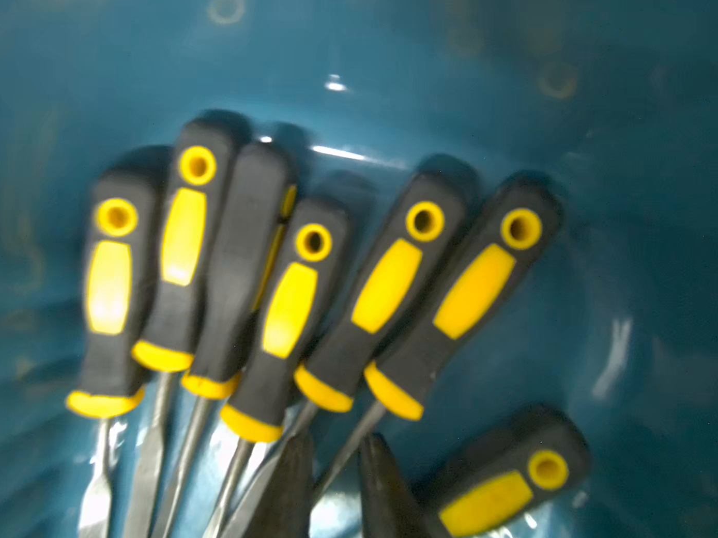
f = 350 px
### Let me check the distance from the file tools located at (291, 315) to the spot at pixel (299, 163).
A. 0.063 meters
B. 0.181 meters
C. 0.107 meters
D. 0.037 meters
D.

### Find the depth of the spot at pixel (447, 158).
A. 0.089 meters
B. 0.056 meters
A.

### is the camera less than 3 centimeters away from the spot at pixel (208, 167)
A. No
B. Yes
A.

